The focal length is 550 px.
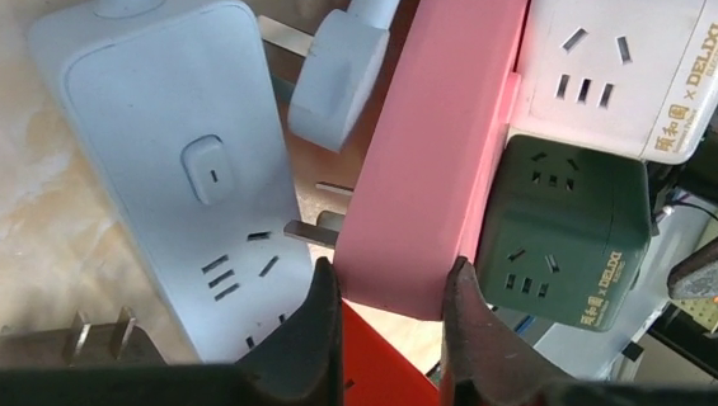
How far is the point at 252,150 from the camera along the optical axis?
0.142 meters

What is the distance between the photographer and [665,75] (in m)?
0.149

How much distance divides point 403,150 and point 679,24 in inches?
3.29

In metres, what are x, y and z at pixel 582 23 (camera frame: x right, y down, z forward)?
(0.064, -0.051, 0.151)

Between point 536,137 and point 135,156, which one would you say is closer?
point 135,156

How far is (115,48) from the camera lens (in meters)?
0.108

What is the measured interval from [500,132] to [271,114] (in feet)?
0.231

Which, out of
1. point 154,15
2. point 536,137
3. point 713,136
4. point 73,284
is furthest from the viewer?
point 713,136

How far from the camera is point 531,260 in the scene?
0.646 ft

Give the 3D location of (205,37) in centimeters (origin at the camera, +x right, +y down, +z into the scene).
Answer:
(-3.2, -3.5, 11.9)

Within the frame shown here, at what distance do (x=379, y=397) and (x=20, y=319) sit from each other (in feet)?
0.340

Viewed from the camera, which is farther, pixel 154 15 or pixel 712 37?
pixel 712 37

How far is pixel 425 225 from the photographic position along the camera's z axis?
137 millimetres

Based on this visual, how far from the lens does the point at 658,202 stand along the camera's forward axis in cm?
53.2

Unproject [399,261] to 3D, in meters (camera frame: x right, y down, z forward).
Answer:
(0.010, 0.015, 0.135)

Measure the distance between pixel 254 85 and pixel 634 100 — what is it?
10.8cm

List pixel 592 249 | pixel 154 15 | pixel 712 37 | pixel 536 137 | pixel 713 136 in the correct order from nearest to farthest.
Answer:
pixel 154 15 → pixel 712 37 → pixel 592 249 → pixel 536 137 → pixel 713 136

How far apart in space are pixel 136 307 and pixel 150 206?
0.063 metres

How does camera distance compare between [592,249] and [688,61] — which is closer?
[688,61]

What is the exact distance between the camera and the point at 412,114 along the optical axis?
5.71 inches

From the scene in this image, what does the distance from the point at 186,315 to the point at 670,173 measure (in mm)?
485

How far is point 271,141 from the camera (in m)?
0.145

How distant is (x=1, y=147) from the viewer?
0.132 m
